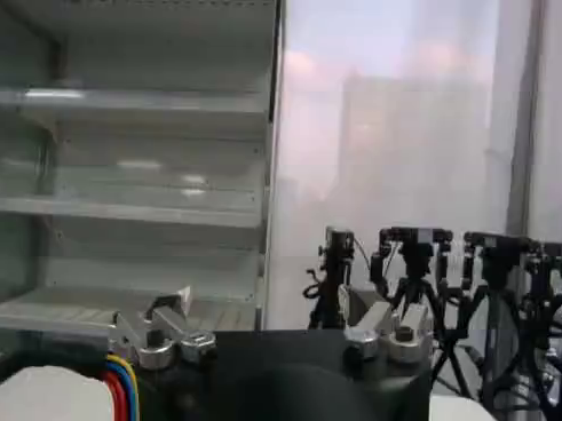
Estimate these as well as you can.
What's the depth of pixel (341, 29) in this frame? 167.3 centimeters
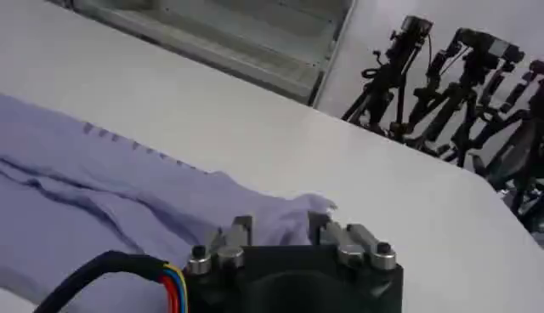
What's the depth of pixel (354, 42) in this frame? 124.4 centimeters
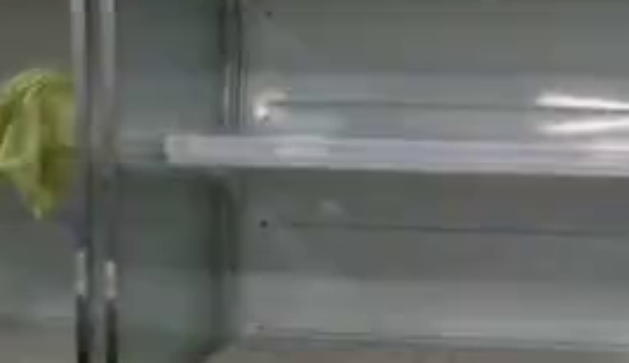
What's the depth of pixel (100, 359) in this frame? 103.8 centimeters
